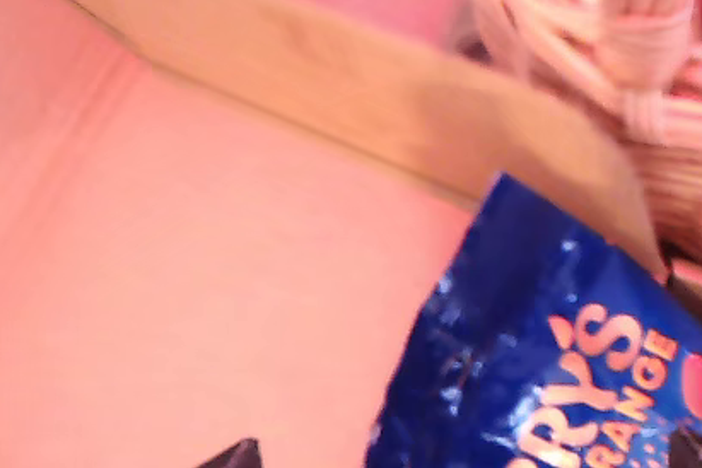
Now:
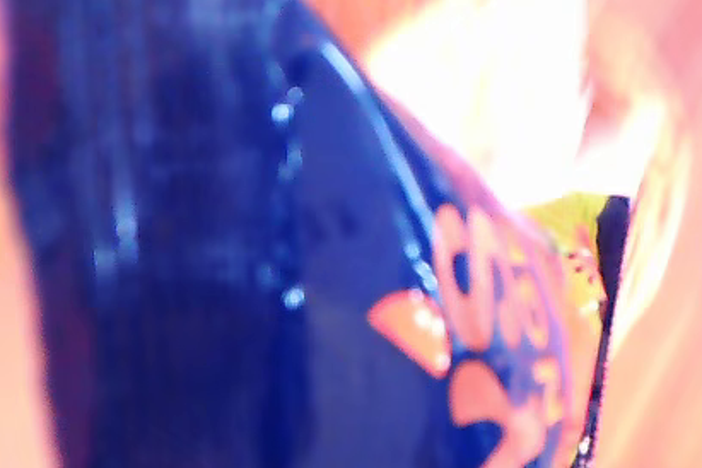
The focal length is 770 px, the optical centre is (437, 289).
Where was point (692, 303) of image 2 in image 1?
out of view
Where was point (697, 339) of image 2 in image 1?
out of view
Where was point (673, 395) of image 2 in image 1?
out of view
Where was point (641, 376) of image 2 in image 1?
out of view
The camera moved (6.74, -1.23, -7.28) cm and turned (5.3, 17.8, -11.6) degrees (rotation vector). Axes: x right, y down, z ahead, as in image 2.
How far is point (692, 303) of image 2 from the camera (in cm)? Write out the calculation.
Match in image 1: out of view, so can't triangulate
Depth by eye ≈ 40.1 cm
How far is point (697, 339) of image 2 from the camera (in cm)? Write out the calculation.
Match in image 1: out of view, so can't triangulate
Depth by eye ≈ 39.4 cm
